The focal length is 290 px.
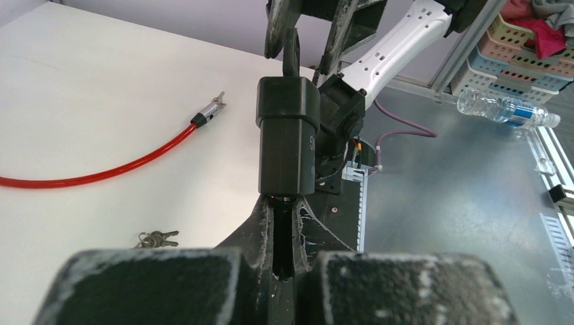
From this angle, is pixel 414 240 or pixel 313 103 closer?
pixel 313 103

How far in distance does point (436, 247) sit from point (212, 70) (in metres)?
0.57

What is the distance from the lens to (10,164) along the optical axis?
0.45 m

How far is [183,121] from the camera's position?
552 mm

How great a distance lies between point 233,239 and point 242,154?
0.45 meters

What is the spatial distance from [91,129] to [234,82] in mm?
290

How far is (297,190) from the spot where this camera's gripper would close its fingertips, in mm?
36

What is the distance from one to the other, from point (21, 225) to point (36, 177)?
0.08m

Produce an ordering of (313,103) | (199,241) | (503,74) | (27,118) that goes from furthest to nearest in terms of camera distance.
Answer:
1. (503,74)
2. (27,118)
3. (199,241)
4. (313,103)

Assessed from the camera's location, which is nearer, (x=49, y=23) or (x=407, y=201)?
(x=407, y=201)

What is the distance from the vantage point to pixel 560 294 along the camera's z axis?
446 millimetres

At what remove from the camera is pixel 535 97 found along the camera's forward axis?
2.163 ft

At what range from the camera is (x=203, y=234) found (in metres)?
0.43

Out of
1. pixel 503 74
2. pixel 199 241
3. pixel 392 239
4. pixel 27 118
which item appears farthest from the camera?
pixel 503 74

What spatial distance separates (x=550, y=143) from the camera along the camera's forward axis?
664mm

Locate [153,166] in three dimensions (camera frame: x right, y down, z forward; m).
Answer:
(-0.225, 0.006, 0.482)

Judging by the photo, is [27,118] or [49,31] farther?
[49,31]

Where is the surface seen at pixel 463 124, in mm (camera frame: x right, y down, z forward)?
(403, -89, 668)

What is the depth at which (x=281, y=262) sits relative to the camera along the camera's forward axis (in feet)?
0.36

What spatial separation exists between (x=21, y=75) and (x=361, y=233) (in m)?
0.70

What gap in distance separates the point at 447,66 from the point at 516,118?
0.634 feet

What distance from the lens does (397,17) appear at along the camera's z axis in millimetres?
627

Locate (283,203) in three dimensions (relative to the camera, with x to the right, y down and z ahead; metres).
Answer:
(-0.002, 0.016, 0.118)

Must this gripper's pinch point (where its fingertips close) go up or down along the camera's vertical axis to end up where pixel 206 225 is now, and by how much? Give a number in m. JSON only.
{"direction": "down", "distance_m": 0.075}

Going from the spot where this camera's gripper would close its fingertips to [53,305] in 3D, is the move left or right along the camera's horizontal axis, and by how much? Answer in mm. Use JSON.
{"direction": "left", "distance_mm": 22}

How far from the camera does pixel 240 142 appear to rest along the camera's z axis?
54.0 centimetres

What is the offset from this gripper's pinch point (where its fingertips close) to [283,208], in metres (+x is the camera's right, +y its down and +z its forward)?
(0.000, 0.000, -0.032)
